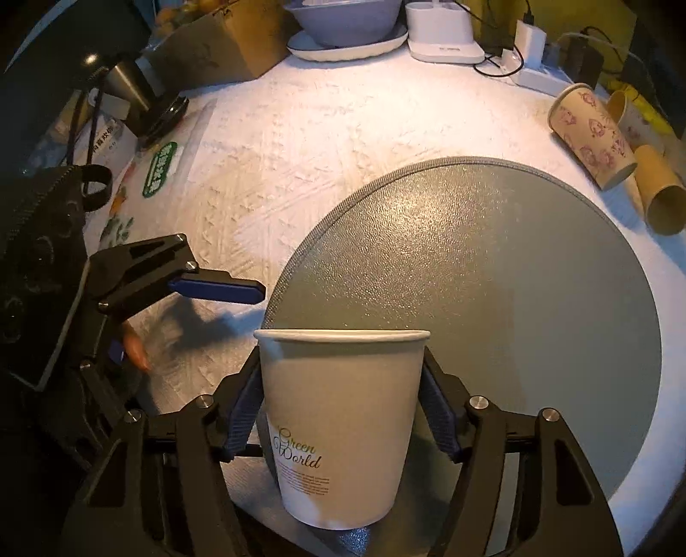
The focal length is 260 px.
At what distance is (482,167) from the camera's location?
0.548 feet

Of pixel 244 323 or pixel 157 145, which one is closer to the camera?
pixel 244 323

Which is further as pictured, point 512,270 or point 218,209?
point 218,209

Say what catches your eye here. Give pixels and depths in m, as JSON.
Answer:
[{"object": "mat", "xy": [514, 279], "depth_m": 0.136}, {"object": "white paper cup", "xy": [340, 423], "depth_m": 0.081}]

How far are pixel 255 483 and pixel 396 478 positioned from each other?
0.098m

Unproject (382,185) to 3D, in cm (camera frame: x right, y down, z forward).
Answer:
(3.0, -6.8, 17.7)

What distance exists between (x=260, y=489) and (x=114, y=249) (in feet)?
0.603

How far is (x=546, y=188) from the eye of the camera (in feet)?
0.491

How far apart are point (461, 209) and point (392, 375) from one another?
0.413 ft

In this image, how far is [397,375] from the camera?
0.284ft

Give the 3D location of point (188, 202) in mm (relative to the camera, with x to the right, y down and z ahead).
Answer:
(-146, -76, 217)

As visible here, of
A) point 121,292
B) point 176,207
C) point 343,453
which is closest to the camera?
point 343,453

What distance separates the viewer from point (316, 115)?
0.222 metres

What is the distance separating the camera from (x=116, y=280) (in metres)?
0.116

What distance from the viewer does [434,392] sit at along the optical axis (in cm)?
8.6

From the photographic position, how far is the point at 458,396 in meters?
0.079

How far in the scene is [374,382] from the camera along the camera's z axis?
0.083 m

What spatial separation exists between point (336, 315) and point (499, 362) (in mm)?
99
